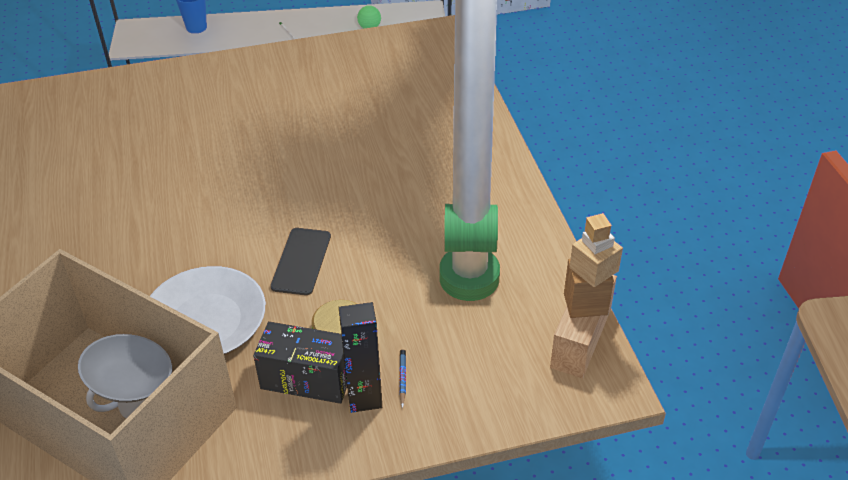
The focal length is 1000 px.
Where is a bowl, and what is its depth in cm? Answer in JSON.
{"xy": [124, 367], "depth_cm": 137.6}
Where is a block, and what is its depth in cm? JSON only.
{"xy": [586, 295], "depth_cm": 142.9}
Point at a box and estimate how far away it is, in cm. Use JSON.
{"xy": [361, 356], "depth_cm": 135.5}
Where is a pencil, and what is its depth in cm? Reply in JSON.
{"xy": [402, 376], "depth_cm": 147.6}
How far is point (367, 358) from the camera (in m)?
1.361
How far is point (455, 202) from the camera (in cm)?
150.4
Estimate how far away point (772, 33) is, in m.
3.209
